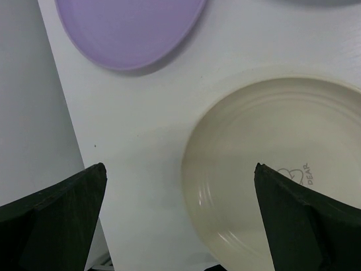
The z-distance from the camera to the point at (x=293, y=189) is 4 in.
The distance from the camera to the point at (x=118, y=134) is 13 in.
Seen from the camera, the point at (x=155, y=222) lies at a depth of 13 in.
